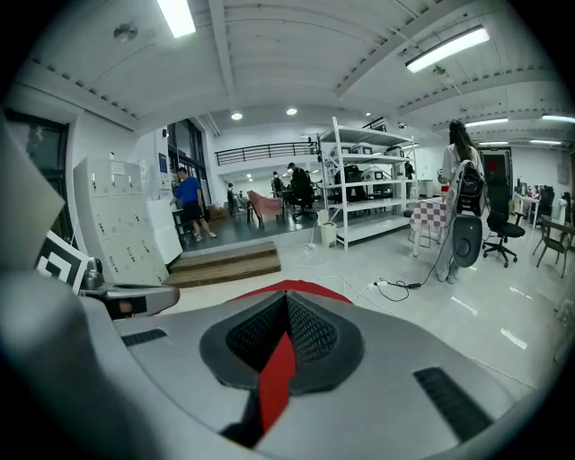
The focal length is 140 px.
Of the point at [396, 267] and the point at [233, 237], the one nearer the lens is the point at [396, 267].
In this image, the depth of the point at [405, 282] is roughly 1.06 meters.
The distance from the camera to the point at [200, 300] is 1.27 meters.
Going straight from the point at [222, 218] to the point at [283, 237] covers 3.88 meters.
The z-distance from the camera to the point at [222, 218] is 5.17 meters.
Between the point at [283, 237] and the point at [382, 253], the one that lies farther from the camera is the point at [283, 237].
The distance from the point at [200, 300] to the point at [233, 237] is 1.39 meters.
